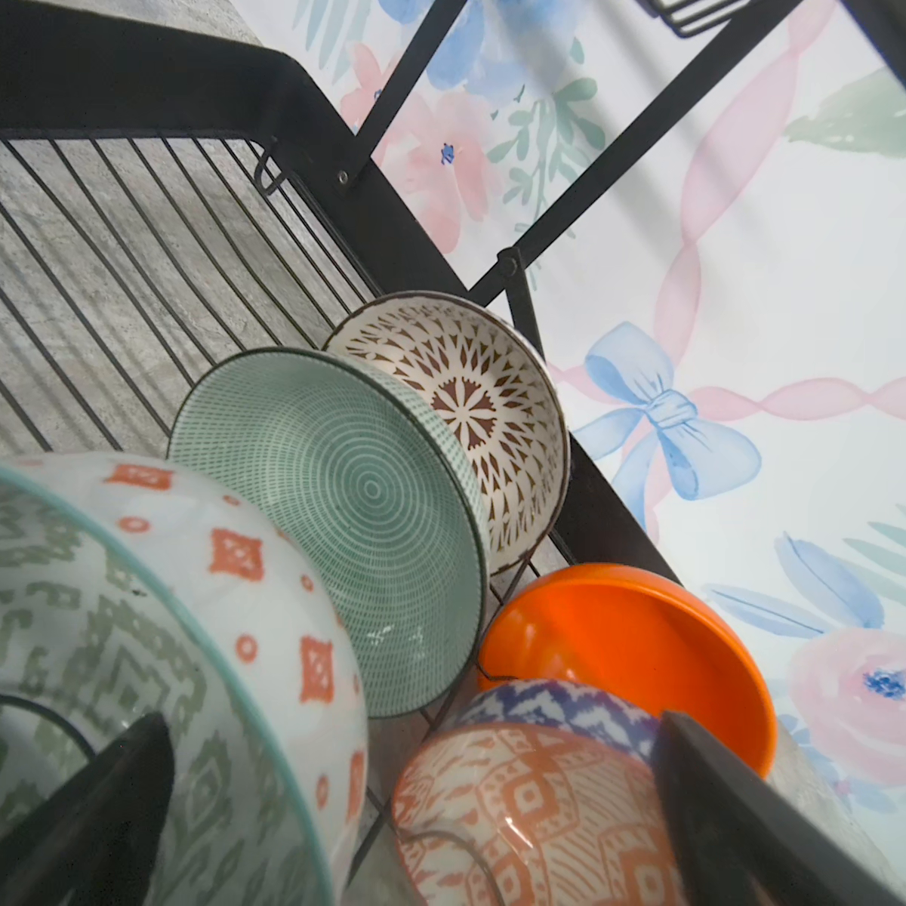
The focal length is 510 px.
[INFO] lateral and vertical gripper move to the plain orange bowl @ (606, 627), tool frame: 87 millimeters right, 77 millimeters down
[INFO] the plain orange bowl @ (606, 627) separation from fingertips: 155 millimeters
